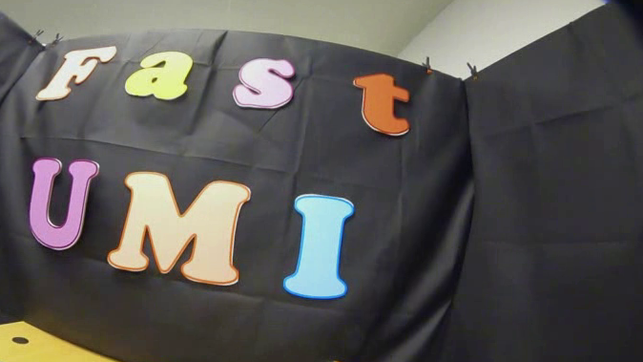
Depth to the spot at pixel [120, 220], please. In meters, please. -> 0.701
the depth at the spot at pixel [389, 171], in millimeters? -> 945
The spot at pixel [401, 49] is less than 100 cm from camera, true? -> No
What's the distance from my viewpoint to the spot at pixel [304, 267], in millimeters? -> 776
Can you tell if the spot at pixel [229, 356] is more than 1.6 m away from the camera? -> No
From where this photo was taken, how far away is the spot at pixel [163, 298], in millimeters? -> 667
